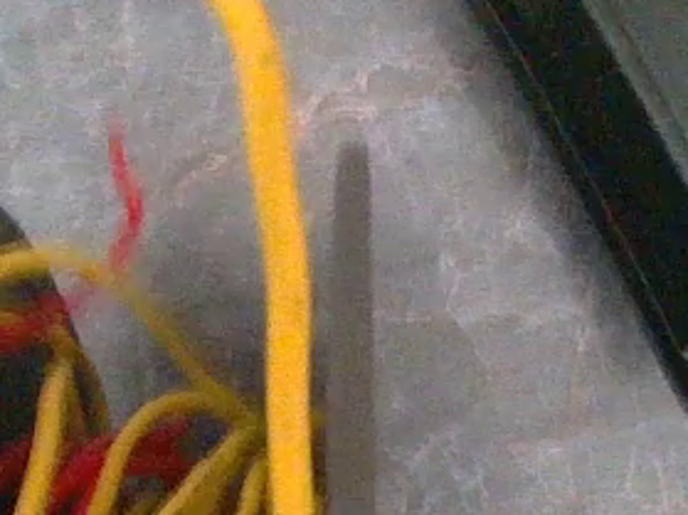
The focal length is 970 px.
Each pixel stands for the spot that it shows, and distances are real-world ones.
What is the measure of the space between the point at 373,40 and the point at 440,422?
94 millimetres

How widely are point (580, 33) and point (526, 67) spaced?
0.013 metres

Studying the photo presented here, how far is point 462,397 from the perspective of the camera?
0.772 ft

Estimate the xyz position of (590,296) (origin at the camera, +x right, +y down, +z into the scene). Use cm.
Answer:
(6.0, 1.0, 23.4)

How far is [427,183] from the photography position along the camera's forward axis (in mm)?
235

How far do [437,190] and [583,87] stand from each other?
0.050 m

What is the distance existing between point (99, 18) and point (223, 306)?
75 millimetres

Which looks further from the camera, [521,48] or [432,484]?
[432,484]

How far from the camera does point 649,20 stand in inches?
9.05

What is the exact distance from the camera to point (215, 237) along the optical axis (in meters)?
0.237

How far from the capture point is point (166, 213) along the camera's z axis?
23.7 centimetres

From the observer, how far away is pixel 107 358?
9.38 inches

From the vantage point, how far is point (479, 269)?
235 millimetres

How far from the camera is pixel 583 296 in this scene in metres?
0.234

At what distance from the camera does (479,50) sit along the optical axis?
9.20 inches

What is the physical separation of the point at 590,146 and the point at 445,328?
60mm

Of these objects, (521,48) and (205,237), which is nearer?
(521,48)

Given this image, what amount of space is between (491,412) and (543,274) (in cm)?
3.6

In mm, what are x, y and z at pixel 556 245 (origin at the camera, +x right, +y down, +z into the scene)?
(51, -3, 234)

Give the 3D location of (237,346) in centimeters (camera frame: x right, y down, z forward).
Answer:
(-2.6, 2.2, 23.7)
